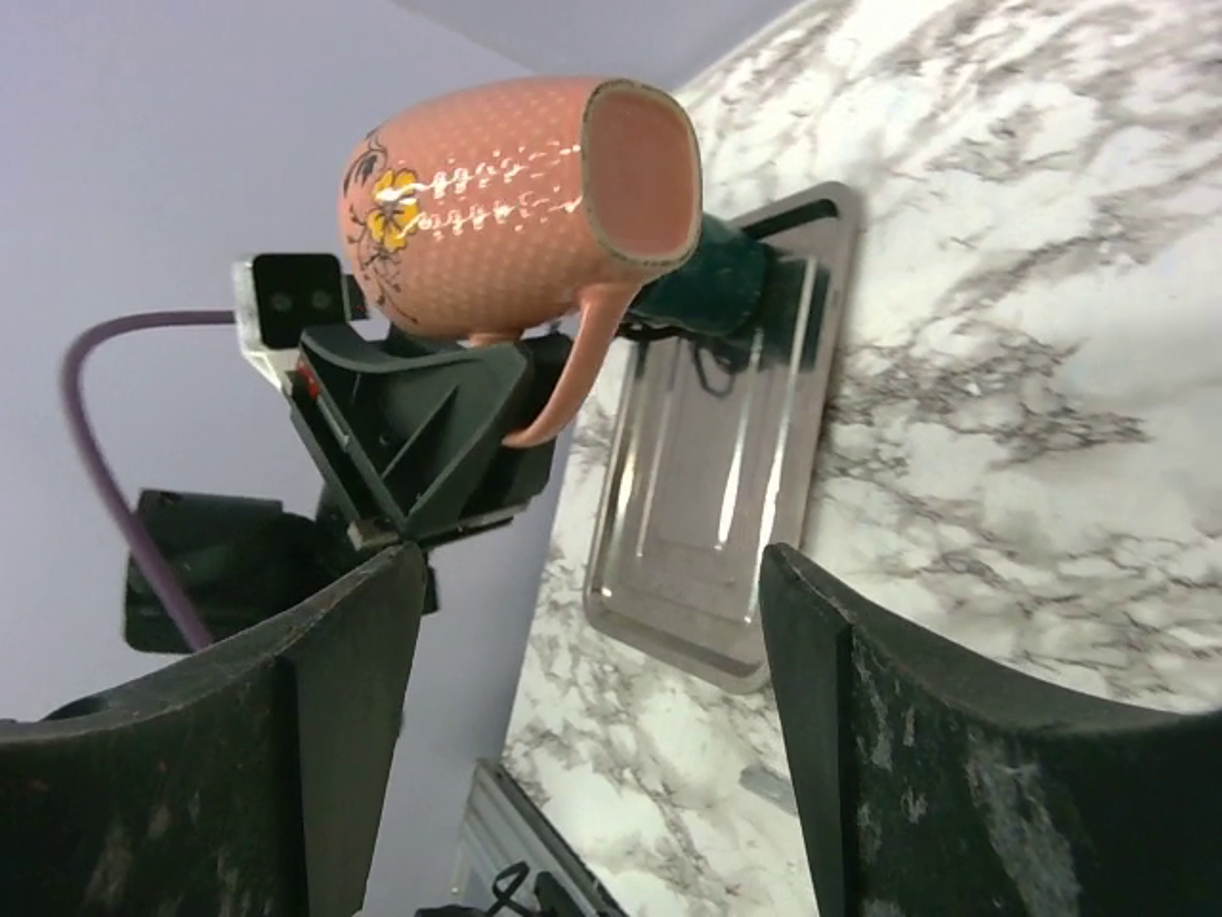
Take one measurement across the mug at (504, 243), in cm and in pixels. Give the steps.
Actual size ≈ 11.2 cm
Edges: (411, 333), (663, 91)
Apparent size = √((663 - 411)² + (333 - 91)²) = 349 px
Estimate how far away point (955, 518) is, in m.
0.39
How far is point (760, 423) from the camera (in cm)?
53.4
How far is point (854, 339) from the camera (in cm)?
47.4
